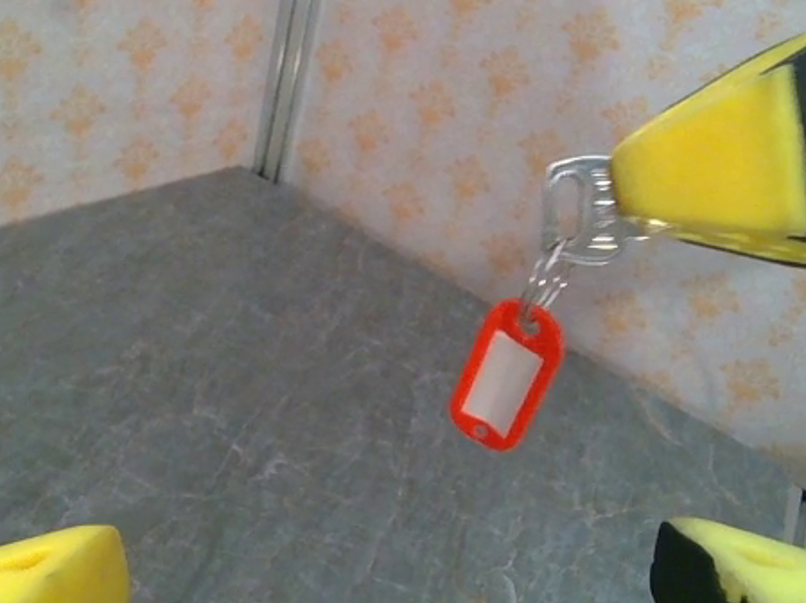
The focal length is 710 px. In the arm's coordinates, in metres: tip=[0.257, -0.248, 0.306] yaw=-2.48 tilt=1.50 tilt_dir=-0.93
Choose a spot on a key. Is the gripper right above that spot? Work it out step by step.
Key: pixel (586, 210)
Spot straight below the gripper: below the image
Offset right in the image ≈ 0.041 m
Offset up in the image ≈ 0.086 m
Image right, in the arm's axes = (cos(yaw), sin(yaw)) = (cos(-2.48), sin(-2.48)) = (-0.789, -0.614)
Image up, in the arm's axes = (-sin(yaw), cos(yaw)) = (0.614, -0.789)
Move = offset right × image right + offset up × image up = 0.041 × (-0.789, -0.614) + 0.086 × (0.614, -0.789) = (0.020, -0.093) m
New position = tip + move = (0.257, -0.248) + (0.020, -0.093) = (0.277, -0.341) m
Distance to move = √(0.020² + (-0.093)²) = 0.095 m
Lined up (within 0.02 m)? 0.095 ≥ 0.02, so no
